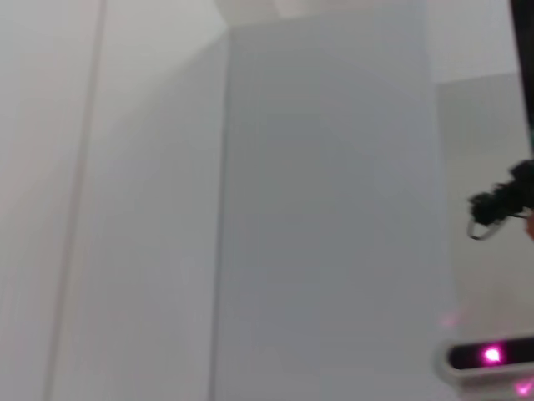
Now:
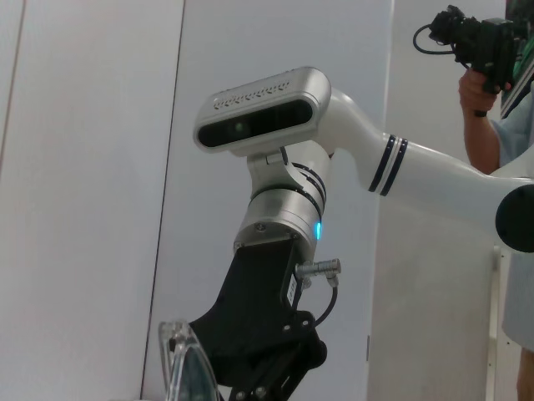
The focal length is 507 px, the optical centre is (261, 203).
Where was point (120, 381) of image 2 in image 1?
out of view
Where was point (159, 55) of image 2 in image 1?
[205, 199]
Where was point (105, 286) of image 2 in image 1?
out of view
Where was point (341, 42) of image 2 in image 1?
[390, 167]
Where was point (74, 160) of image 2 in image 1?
[130, 331]
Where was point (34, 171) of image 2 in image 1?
[90, 355]
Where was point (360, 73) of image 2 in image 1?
[414, 196]
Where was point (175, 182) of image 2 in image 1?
[228, 331]
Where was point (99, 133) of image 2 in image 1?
[153, 294]
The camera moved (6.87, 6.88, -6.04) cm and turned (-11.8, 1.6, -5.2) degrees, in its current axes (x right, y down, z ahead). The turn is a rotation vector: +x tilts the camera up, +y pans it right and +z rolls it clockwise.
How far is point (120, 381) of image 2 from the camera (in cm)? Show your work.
Match in image 1: out of view, so can't triangulate
Depth ≈ 85.2 cm
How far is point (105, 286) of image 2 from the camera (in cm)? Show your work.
Match in image 1: out of view, so can't triangulate
Depth ≈ 78.9 cm
